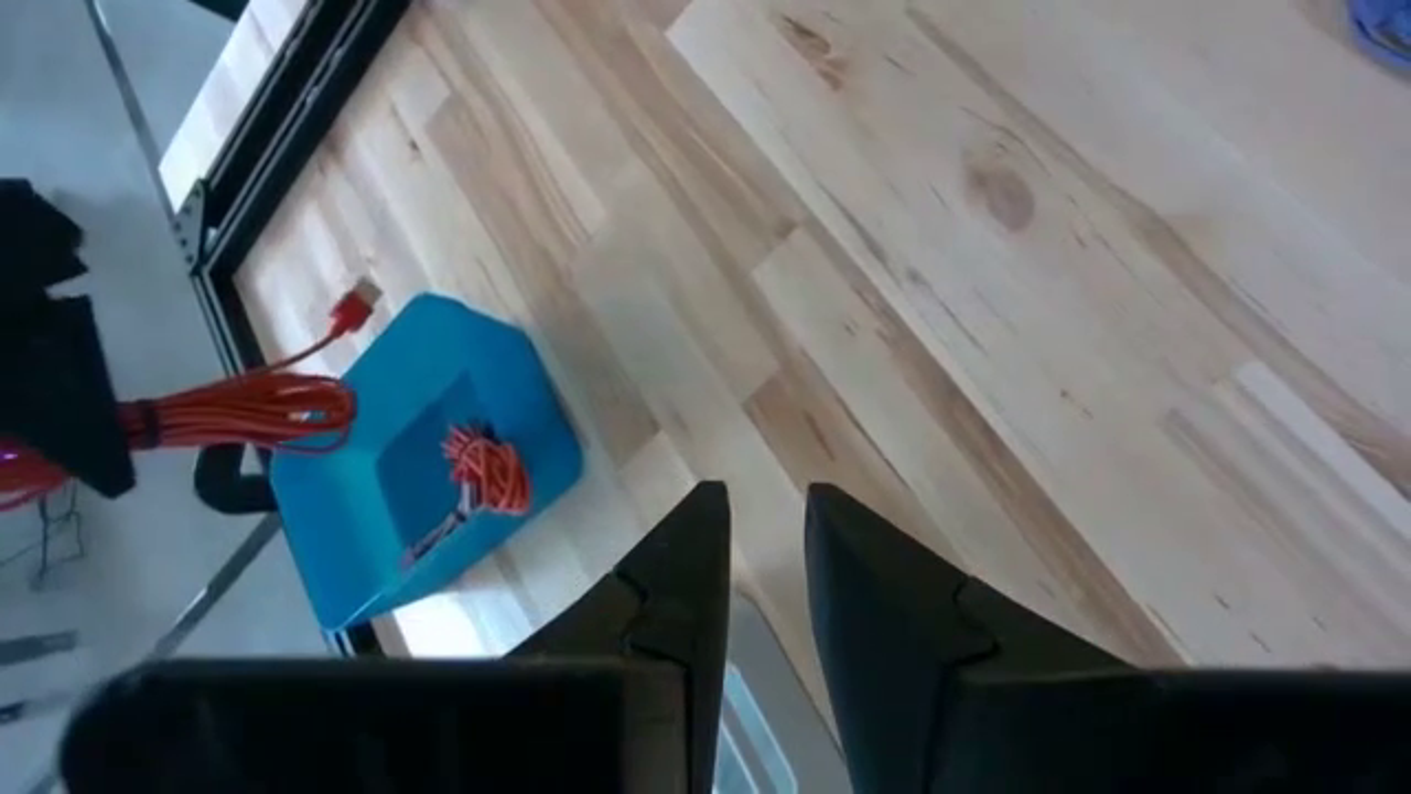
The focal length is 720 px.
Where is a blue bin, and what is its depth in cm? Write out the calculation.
Location: (349, 543)
Edge pixels: (293, 555), (536, 357)
Size in pixels = sqrt((536 - 293)^2 + (555 - 357)^2) = 313 px
Actual size: about 19.8 cm
Depth = focal length * actual size / size in pixels = 720 * 19.8 / 313 = 45.5 cm
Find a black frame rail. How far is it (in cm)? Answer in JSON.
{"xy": [340, 31], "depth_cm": 53.0}
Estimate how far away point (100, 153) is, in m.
2.86
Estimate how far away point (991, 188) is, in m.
0.31
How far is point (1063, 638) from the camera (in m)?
0.06
